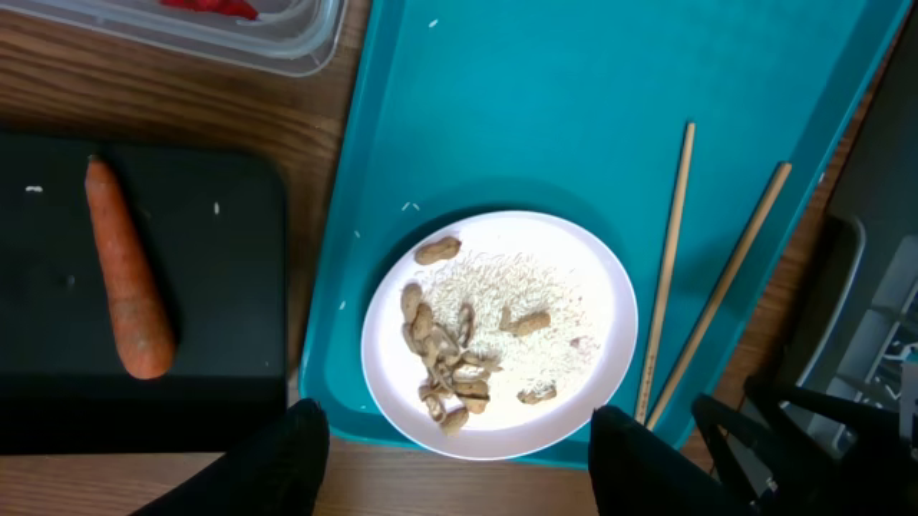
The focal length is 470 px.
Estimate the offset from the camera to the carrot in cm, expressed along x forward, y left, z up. (26.5, 18.0, -4.6)
